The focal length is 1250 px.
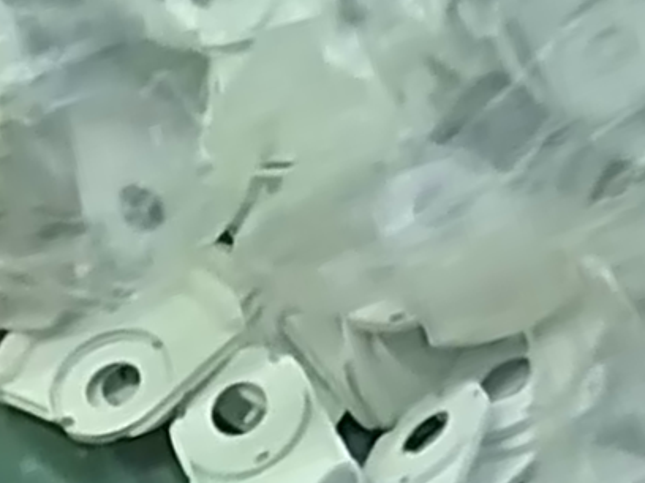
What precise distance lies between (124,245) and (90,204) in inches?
0.91

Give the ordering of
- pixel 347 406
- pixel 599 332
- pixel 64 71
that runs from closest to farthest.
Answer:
pixel 599 332 → pixel 347 406 → pixel 64 71

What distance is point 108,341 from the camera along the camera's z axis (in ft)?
1.704

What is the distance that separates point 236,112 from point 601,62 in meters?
0.159

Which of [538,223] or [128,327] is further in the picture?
[128,327]

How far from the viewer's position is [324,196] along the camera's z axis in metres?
0.438

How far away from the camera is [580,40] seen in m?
0.525

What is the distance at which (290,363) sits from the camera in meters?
0.490

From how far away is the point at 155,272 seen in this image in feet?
1.724

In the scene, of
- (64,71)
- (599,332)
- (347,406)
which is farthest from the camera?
(64,71)

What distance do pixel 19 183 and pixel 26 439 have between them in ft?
0.371

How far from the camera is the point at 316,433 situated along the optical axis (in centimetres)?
47.2

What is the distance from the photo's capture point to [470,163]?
50.5 centimetres

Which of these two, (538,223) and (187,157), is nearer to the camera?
(538,223)

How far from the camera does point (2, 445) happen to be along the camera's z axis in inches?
19.78

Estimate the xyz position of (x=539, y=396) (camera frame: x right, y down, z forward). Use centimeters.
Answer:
(7.7, 5.5, 44.8)

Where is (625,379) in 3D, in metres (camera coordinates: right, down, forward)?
(0.107, 0.049, 0.447)

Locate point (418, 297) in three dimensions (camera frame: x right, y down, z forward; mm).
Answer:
(37, 22, 483)

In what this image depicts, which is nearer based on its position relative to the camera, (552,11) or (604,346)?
(604,346)

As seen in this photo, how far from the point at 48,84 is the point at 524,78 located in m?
0.212

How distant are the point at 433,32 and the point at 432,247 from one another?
8.2 cm

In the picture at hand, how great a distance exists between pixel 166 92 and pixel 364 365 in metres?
0.166

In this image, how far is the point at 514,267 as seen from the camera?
469 millimetres
